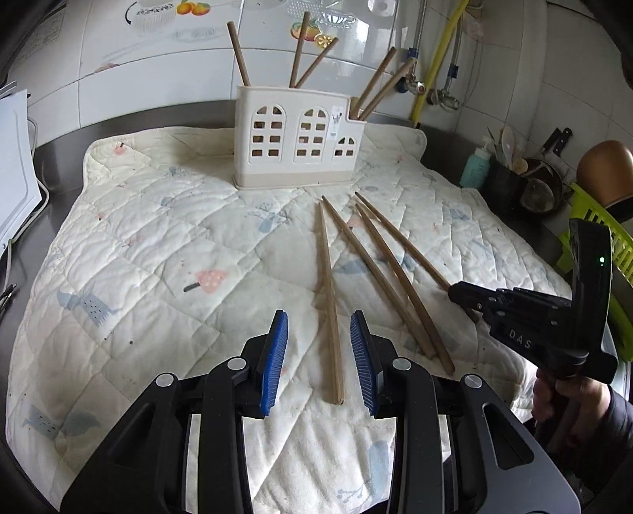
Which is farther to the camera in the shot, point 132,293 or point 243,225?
point 243,225

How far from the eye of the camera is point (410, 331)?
0.180m

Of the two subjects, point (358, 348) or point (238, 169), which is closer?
point (358, 348)

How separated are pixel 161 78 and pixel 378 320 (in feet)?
1.684

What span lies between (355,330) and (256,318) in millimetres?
90

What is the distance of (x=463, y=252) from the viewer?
0.281 m

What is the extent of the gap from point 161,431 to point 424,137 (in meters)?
0.706

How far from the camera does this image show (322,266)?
0.727 ft

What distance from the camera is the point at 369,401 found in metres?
0.069

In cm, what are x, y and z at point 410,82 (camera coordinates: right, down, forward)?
(21.1, -39.9, 42.8)

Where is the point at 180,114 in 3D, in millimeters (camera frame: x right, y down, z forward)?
(-249, -255, 332)

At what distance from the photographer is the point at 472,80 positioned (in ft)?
1.606

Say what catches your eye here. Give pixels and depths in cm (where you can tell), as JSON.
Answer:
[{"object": "green basket", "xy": [596, 208]}, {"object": "quilted mat", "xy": [158, 237], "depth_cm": 21.5}, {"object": "white utensil holder", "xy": [301, 138], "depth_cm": 30.3}]

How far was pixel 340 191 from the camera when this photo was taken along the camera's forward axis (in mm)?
353

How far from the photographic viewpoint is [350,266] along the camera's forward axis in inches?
9.00

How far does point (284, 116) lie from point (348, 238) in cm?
17.6

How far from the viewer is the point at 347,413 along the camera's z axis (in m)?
0.124

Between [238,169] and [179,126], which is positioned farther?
[179,126]
